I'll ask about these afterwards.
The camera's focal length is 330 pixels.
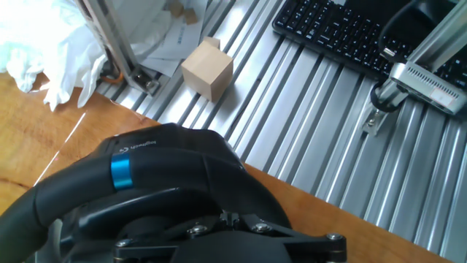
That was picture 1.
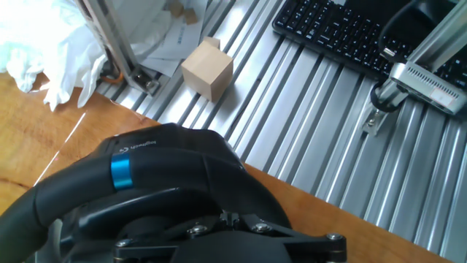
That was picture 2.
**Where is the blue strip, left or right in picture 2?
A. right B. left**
B

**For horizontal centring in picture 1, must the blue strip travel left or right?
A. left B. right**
B

